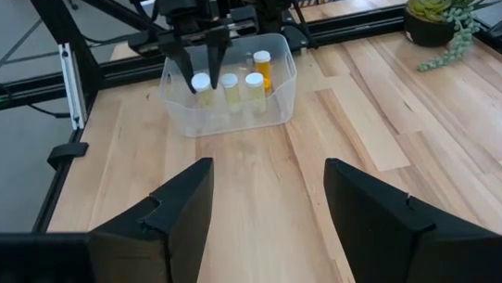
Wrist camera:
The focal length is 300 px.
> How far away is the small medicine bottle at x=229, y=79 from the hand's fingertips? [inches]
13.6 in
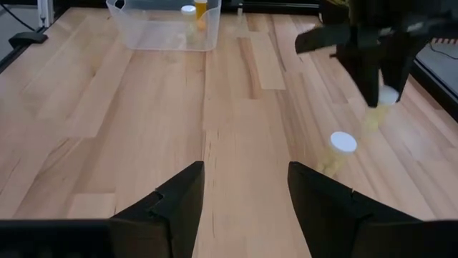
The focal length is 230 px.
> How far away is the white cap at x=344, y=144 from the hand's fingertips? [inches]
6.4 in
